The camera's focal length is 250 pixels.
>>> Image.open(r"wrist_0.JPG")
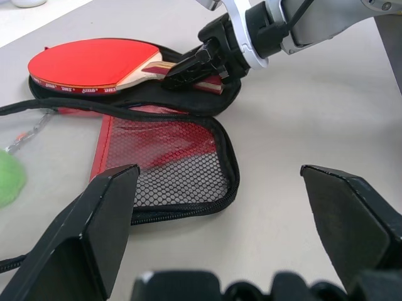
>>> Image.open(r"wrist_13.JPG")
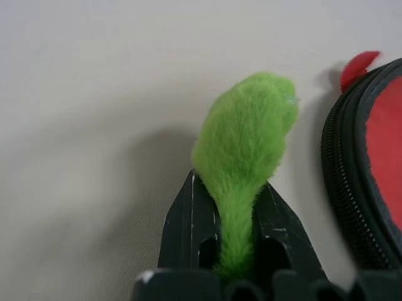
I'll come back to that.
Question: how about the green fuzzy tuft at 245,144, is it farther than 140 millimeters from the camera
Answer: no

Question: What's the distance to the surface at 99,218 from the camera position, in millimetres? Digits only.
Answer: 97

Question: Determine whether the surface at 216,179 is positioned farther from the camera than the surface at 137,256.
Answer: no

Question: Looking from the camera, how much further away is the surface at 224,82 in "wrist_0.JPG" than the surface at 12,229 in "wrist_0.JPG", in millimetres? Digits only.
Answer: 95

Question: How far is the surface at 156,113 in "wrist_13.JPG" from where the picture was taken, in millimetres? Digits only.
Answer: 124

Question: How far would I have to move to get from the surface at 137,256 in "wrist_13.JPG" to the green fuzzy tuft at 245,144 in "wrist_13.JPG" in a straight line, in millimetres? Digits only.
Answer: 60

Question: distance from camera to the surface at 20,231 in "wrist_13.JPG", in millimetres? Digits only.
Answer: 91

